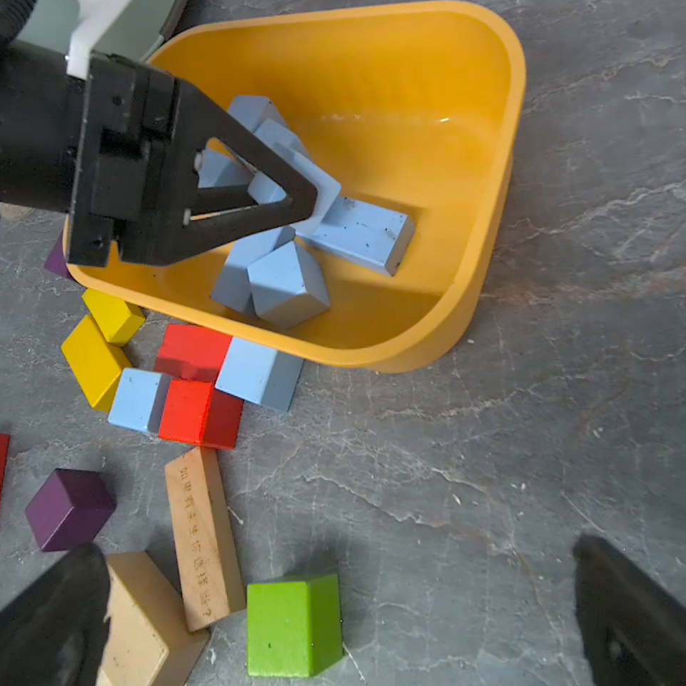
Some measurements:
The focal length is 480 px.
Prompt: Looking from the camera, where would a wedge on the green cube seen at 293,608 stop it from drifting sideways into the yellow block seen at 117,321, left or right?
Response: left

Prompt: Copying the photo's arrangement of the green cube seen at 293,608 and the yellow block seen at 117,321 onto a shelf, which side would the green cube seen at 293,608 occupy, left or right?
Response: right

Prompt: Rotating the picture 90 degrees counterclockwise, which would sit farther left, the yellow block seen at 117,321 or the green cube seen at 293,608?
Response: the yellow block

